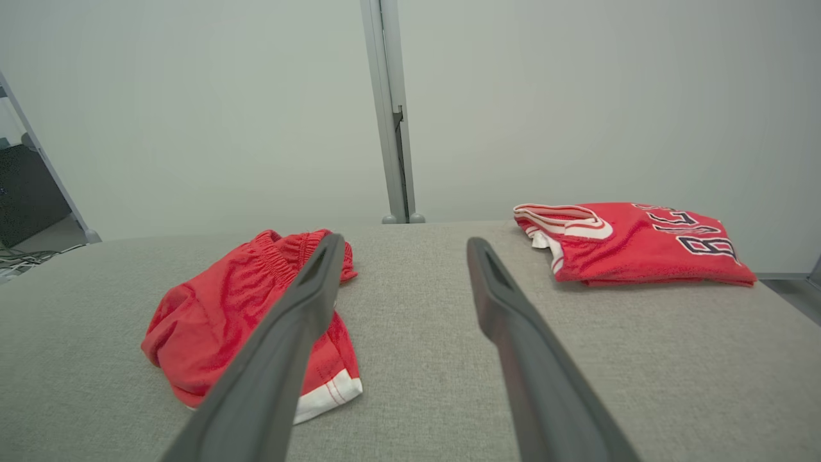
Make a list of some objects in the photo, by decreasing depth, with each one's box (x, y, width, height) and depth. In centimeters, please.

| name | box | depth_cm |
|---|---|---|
| folded red jersey | [514, 203, 243, 83] | 30.8 |
| folded red jersey | [141, 230, 221, 194] | 23.2 |

